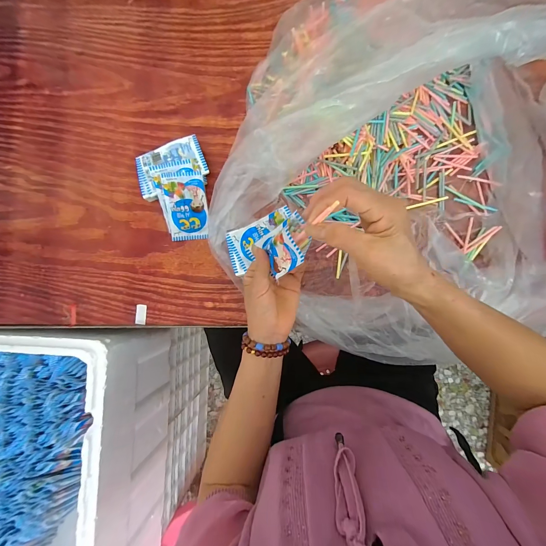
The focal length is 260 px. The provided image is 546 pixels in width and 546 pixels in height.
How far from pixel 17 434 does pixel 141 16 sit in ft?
2.779

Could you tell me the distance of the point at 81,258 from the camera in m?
0.444

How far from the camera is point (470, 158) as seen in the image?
394 mm

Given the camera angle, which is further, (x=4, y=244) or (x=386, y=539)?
(x=4, y=244)

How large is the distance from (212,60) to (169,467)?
3.228ft

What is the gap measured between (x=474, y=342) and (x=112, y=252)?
0.516 metres

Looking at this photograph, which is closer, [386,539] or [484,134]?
[386,539]

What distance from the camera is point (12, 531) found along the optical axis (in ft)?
1.743

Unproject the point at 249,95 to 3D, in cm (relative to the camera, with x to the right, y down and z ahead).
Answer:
(-3.7, -28.5, 41.5)

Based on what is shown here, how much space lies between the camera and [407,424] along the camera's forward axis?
371 mm

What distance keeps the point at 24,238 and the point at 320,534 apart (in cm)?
60.4

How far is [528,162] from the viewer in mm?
363

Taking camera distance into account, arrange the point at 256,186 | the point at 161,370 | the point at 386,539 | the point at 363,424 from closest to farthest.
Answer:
1. the point at 386,539
2. the point at 363,424
3. the point at 256,186
4. the point at 161,370

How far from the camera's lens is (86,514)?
1.294ft

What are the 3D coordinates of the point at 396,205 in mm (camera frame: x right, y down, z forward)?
(102, -56, 214)

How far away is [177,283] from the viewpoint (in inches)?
16.79

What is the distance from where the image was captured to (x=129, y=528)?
0.474 meters

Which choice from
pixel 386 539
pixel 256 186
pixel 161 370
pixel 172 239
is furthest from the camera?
pixel 161 370

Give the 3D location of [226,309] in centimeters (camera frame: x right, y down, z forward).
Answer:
(-7.6, 6.0, 42.2)

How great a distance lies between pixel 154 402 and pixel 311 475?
42.6cm

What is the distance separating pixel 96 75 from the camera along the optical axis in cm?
46.0

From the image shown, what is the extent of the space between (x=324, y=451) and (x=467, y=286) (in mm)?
284

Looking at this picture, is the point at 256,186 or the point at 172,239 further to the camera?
the point at 172,239
